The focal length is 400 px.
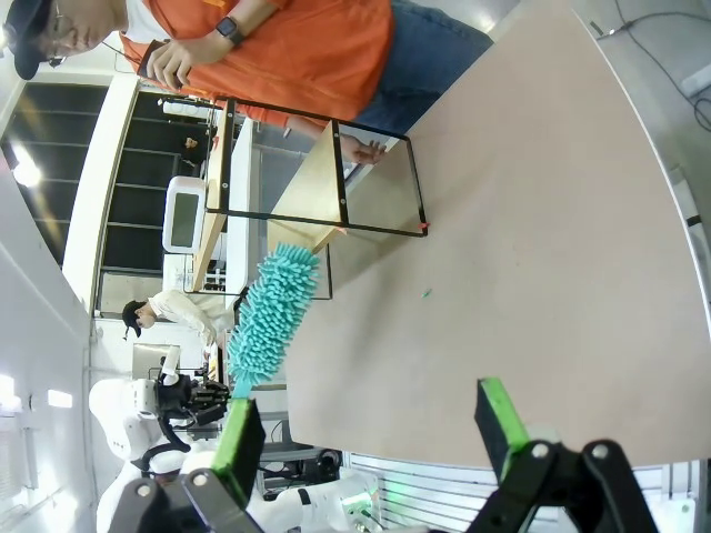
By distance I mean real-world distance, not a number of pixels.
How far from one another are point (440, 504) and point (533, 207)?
0.667 meters

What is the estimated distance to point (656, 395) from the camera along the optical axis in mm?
298

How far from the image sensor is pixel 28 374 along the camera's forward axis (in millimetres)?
2598

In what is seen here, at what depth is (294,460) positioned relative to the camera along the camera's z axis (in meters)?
2.401

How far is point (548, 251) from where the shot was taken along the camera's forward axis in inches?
17.32

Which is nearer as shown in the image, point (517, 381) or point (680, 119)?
point (517, 381)

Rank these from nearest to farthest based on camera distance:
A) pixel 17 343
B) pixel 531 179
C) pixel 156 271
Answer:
pixel 531 179 < pixel 17 343 < pixel 156 271

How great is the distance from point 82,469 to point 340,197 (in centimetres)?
580.8

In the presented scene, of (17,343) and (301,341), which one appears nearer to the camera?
(301,341)

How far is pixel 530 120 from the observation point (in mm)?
465

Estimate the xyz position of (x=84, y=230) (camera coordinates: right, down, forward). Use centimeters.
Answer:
(-423.8, -68.7, 519.8)

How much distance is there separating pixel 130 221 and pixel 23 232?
3519 mm

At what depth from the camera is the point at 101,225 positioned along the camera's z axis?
5419 mm

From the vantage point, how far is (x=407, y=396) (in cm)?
67.8

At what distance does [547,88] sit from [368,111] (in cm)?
50.8

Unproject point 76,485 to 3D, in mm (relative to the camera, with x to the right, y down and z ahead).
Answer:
(-3500, 2648, 3573)

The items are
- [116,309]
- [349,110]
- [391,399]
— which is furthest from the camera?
[116,309]

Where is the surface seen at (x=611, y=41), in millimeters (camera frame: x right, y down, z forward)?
(1045, -951, 1181)

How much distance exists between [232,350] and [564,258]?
1.868 feet

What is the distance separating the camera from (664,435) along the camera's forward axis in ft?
0.919

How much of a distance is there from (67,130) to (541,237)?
746.6 cm

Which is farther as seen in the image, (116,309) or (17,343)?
(116,309)

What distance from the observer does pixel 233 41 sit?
0.649 m
